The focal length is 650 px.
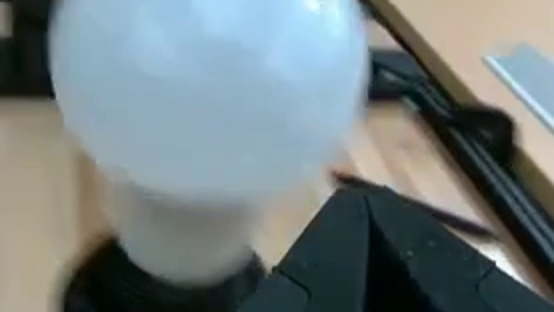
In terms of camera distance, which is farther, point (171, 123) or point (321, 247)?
point (171, 123)

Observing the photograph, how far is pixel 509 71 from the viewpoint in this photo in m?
0.747

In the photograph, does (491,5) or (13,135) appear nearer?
(13,135)

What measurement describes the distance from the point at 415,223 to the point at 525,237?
0.469 metres

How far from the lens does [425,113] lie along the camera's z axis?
64.2 cm

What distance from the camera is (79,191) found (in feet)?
1.562

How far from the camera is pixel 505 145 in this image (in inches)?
24.03

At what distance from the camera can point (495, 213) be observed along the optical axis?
0.545 m

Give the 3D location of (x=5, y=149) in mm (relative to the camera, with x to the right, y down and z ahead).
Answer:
(-201, -6, 496)

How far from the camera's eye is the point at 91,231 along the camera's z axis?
447 millimetres

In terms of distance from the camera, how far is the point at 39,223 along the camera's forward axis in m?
0.445

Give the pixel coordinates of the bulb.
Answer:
[213,49]

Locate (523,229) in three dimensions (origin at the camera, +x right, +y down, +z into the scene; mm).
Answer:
(200, 59, 521)

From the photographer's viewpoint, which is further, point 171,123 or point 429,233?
point 171,123

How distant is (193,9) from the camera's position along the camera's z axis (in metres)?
0.111

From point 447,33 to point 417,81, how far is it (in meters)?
0.183

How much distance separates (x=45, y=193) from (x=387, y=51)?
1.313ft

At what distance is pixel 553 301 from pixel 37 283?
14.05 inches
